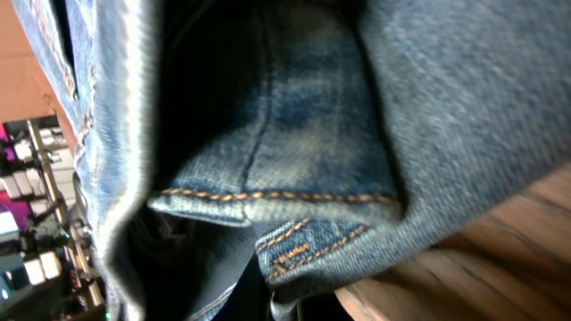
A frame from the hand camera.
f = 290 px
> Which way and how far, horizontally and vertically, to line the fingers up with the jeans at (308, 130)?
6mm right and 51mm up
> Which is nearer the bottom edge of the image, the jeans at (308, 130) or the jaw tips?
the jaw tips
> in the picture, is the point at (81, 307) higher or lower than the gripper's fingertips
lower
